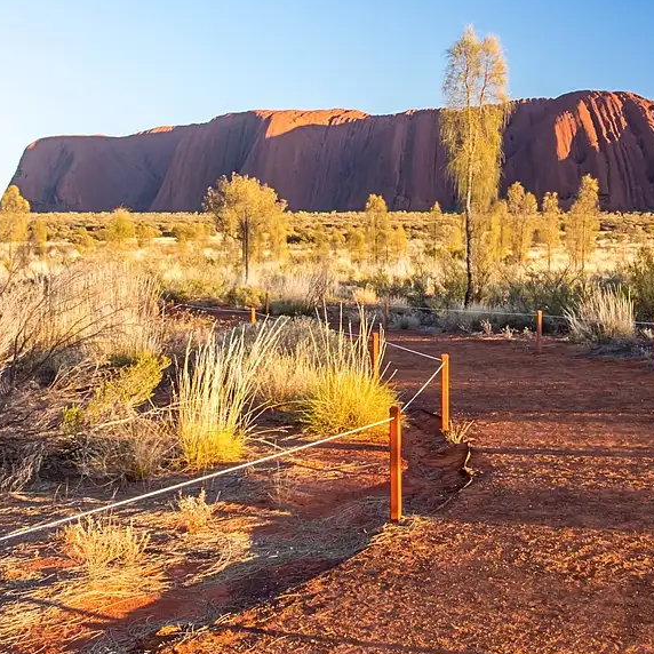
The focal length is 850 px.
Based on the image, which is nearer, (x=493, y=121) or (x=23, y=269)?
(x=23, y=269)

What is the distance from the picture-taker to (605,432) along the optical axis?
7.76m

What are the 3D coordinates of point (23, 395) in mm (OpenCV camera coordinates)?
(-2327, 523, 6888)

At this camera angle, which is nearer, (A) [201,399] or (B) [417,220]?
(A) [201,399]

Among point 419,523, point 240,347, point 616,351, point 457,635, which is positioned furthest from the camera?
point 616,351

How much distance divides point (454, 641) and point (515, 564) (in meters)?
1.00

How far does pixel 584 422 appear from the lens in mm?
8230

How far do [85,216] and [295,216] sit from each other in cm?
1649

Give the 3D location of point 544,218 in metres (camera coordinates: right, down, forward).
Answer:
(9.05, -4.49, 34.71)

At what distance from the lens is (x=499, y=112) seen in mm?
17452

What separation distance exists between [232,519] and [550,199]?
108 ft

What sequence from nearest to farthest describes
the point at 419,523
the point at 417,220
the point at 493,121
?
the point at 419,523 < the point at 493,121 < the point at 417,220

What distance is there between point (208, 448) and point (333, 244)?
35986 mm

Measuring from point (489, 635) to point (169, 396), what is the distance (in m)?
6.03

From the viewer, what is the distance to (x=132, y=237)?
36.4m

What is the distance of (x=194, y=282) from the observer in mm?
20824

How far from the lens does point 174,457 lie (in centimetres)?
682

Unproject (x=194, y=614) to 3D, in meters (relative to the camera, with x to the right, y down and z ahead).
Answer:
(-0.63, 1.39, 4.24)

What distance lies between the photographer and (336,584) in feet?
14.7

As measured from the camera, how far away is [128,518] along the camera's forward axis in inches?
221

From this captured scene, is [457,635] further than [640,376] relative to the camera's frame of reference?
No

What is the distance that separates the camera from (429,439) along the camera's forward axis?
7846mm

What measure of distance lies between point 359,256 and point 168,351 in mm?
23667
